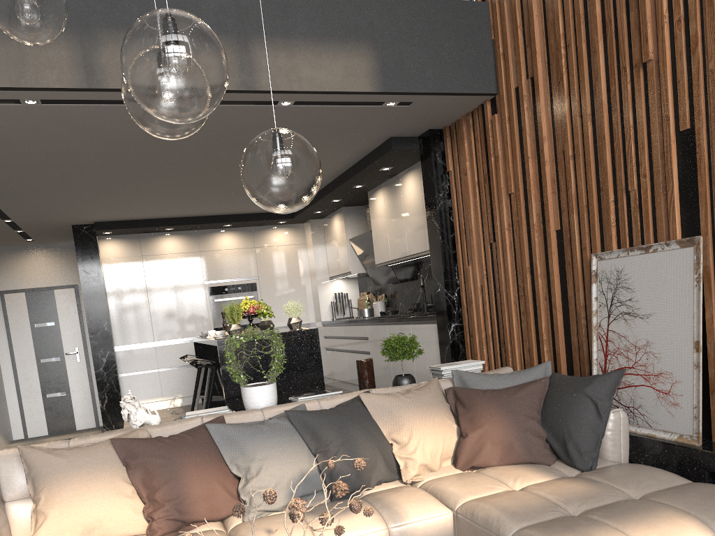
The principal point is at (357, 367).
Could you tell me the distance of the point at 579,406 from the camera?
3.13m

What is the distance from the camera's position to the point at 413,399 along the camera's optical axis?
3.35m

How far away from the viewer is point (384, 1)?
389cm

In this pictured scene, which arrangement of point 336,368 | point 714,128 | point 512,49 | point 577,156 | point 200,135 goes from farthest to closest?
point 336,368 > point 200,135 > point 512,49 > point 577,156 > point 714,128

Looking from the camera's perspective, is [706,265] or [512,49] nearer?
[706,265]

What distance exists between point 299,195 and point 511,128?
2869 millimetres

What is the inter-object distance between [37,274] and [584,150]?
7557mm

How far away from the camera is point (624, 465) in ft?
9.83

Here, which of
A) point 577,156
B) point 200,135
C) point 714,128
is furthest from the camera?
point 200,135

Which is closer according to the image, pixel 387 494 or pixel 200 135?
pixel 387 494

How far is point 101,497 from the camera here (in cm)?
273

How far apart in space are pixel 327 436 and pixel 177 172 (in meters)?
3.40

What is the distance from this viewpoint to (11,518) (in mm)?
2859

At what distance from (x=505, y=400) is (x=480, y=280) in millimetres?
1694

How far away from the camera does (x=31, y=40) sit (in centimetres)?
155

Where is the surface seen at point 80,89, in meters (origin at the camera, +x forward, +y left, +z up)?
(3.34, 1.51, 1.52)

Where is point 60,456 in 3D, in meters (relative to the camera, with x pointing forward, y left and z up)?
(2.80, 1.36, -0.41)

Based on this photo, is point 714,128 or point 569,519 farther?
point 714,128

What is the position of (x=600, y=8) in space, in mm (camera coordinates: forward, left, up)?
(3278, -1301, 1929)

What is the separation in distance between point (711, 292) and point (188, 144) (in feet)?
12.0

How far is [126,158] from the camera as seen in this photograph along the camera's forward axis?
4748 millimetres

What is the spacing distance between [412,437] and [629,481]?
106 centimetres

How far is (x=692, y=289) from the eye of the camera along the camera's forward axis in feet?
9.59
